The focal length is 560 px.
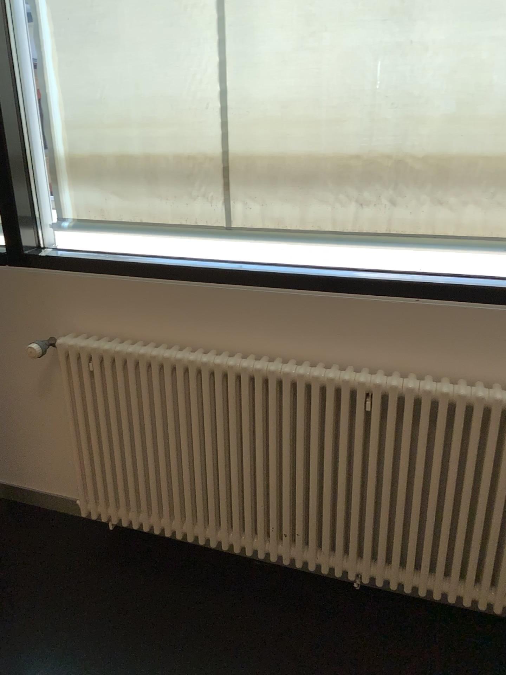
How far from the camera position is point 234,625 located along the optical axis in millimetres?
1849

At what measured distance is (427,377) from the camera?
5.50 feet

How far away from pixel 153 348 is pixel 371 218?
2.73 feet

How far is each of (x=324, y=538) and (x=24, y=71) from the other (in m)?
1.87

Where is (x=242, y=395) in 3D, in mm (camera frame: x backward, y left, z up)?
(-1817, 31, -211)

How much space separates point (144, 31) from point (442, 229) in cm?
116

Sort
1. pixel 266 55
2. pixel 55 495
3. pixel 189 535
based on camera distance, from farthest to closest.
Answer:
pixel 55 495 > pixel 189 535 > pixel 266 55

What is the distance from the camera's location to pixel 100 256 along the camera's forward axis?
2.00 metres

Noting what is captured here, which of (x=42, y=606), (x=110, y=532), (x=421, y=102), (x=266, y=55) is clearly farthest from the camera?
(x=110, y=532)

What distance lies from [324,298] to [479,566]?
3.17ft

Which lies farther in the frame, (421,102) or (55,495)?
(55,495)

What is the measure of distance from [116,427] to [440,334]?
3.88 ft

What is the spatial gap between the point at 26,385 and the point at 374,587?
155cm

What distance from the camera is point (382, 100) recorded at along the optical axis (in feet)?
5.47

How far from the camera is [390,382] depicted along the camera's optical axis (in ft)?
5.39

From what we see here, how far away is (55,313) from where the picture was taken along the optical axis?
2115 millimetres

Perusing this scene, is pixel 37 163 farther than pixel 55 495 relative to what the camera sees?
No

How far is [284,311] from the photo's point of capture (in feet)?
5.80

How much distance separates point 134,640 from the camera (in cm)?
179

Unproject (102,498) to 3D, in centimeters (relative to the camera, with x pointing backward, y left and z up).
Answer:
(-222, 59, -67)

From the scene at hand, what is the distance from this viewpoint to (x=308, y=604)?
6.31 ft

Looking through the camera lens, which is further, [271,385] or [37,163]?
[37,163]

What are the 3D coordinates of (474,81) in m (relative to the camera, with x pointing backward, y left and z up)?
(-1.55, -0.61, 0.68)
